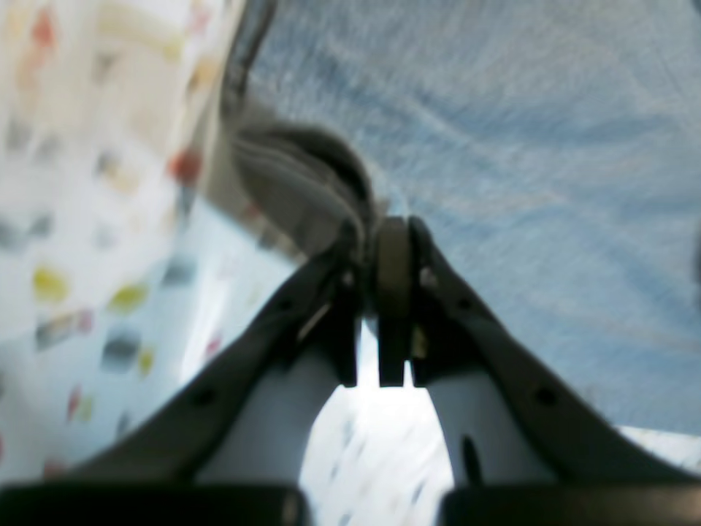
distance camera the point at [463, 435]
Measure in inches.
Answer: Around 3.2 inches
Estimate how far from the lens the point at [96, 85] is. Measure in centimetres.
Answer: Around 15.8 centimetres
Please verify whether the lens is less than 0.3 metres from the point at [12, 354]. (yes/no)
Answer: Yes
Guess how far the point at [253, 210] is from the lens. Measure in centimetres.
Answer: Around 17.9 centimetres
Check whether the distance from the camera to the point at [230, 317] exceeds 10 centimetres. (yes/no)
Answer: Yes
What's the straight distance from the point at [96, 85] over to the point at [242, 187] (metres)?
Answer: Around 0.063 metres
